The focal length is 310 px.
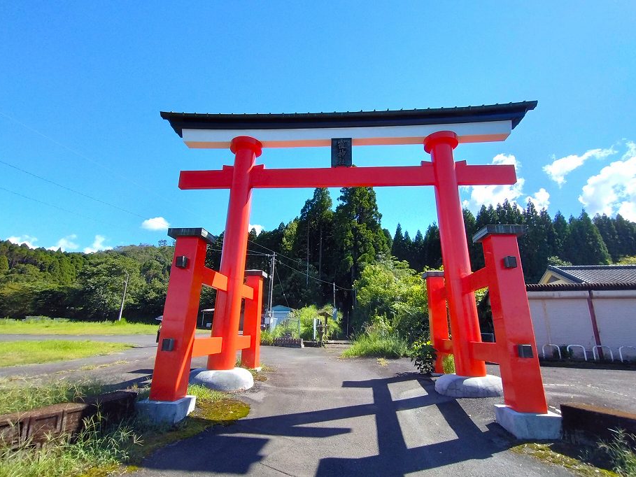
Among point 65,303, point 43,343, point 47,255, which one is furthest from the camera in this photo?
point 47,255

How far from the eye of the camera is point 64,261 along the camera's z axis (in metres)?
59.6

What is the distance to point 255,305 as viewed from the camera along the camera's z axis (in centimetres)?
730

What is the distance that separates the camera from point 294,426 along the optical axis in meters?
4.02

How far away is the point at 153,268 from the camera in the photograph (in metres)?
54.7

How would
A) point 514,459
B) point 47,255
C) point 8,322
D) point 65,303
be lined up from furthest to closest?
point 47,255, point 65,303, point 8,322, point 514,459

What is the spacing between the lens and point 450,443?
346 cm

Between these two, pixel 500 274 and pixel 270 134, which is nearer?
pixel 500 274

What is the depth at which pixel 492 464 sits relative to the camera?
9.69 feet

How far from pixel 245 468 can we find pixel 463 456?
214 centimetres

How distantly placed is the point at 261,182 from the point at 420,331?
755cm

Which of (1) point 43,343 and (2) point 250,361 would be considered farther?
(1) point 43,343

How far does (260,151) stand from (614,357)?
560 inches

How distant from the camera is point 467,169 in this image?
631cm

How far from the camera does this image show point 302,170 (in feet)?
21.8

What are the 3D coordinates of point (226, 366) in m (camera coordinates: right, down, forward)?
(-1.70, 2.36, 5.81)

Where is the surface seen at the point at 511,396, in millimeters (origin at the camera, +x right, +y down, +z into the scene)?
(2353, 1913, 3824)

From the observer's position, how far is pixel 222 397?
5.11 metres

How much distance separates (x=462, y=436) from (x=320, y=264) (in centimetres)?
3147

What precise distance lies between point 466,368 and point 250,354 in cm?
453

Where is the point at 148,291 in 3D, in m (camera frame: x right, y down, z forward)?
(-23.74, 7.37, 43.95)

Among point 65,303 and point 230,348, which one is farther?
point 65,303

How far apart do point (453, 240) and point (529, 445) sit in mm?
3332
